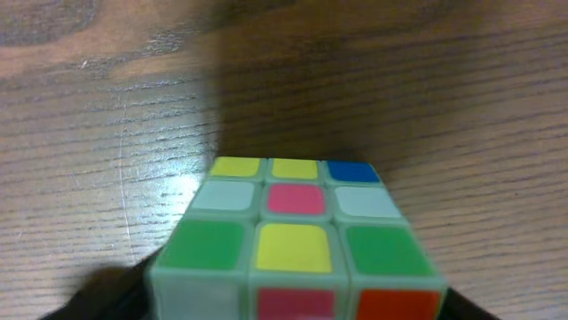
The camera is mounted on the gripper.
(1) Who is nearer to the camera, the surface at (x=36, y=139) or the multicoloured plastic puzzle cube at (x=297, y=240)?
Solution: Looks like the multicoloured plastic puzzle cube at (x=297, y=240).
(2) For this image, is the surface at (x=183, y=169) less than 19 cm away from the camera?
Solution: yes
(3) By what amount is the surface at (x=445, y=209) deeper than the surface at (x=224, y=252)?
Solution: The gap is 4.7 cm.
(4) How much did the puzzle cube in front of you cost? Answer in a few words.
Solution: Can't tell from the photo.
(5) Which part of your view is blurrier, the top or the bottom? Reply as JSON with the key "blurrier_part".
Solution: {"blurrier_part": "bottom"}
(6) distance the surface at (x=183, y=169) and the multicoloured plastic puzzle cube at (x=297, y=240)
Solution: roughly 5.8 cm
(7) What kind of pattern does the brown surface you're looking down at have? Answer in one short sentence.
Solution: It has a wood-grain pattern with fine streaks running across it.
